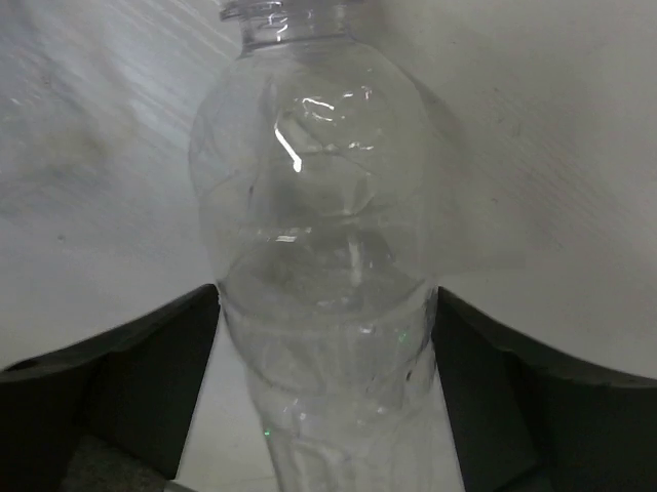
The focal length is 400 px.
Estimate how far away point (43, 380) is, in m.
0.063
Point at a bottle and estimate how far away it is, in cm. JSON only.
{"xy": [309, 146], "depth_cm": 12.7}
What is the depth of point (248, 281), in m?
0.155
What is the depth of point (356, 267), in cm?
14.9
